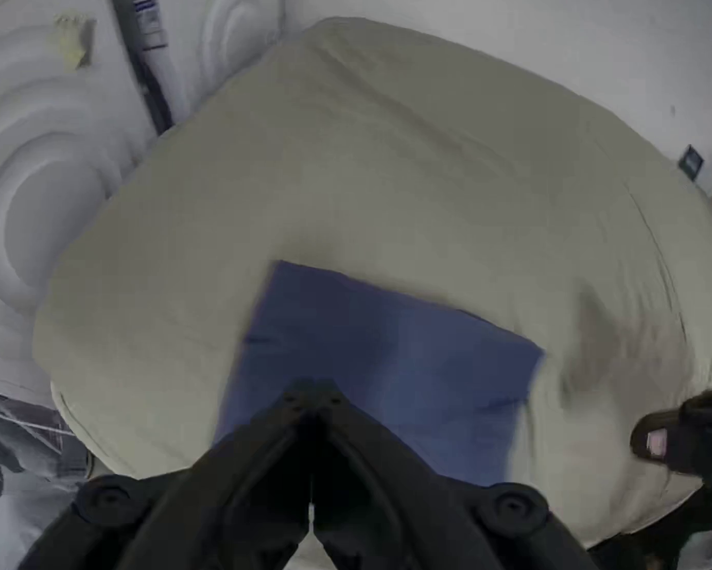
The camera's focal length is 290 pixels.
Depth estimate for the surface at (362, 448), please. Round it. About 3 inches from the camera.
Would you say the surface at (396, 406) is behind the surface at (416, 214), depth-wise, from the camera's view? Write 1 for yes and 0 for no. 0
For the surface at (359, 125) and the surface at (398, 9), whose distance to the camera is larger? The surface at (398, 9), I'd say.
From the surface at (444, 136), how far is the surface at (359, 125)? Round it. Close to 5 inches.
